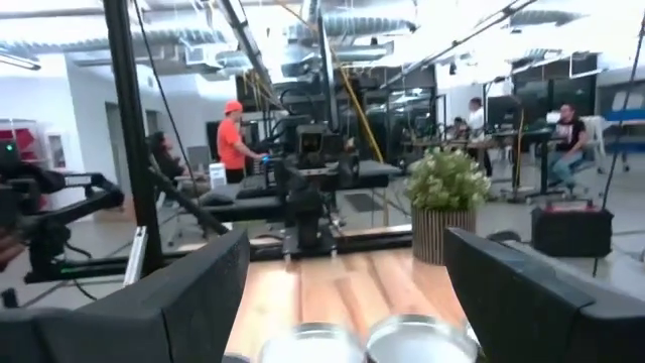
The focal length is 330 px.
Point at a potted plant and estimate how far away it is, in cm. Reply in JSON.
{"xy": [448, 186], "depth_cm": 63.3}
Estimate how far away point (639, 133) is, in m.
4.92
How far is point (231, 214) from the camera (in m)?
1.13
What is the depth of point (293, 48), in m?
5.03
